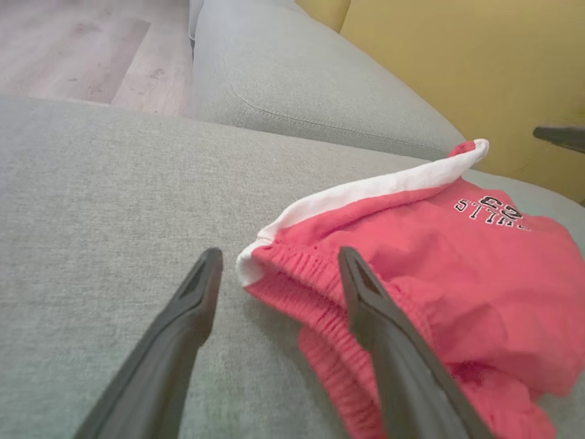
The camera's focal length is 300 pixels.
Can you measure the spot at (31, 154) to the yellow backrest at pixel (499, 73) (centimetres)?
85.1 centimeters
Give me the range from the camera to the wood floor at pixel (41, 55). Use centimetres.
105.4 centimeters
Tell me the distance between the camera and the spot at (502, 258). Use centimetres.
19.0 centimeters
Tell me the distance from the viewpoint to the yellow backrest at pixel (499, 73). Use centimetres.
67.9 centimeters
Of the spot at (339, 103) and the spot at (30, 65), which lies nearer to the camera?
The spot at (339, 103)
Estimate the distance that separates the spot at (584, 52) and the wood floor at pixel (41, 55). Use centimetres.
158.6 centimeters
